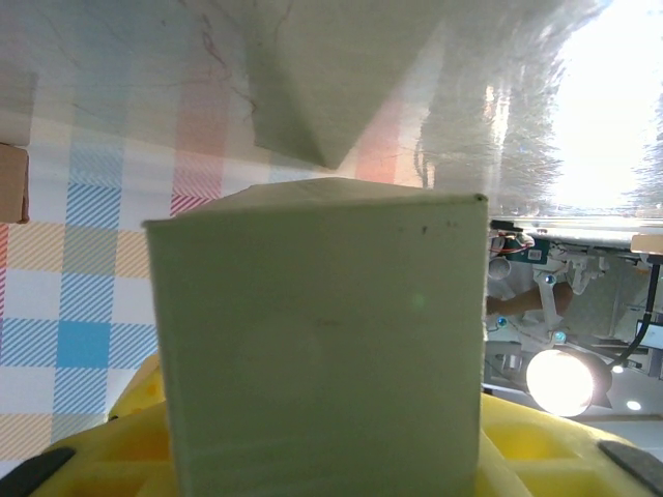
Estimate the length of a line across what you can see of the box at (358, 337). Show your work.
True span ≈ 4.2 cm
Opposite edges: (159, 337), (482, 337)
Span in the image = 482 - 159 = 323 px
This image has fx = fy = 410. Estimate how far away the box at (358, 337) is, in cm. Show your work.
Depth = focal length × true span / span in the image = 410 × 4.2 / 323 = 5.3 cm
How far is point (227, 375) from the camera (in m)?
0.052
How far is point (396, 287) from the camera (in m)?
0.053
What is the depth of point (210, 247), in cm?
5.0
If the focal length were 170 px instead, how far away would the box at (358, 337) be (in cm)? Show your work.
Depth = focal length × true span / span in the image = 170 × 4.2 / 323 = 2.2 cm
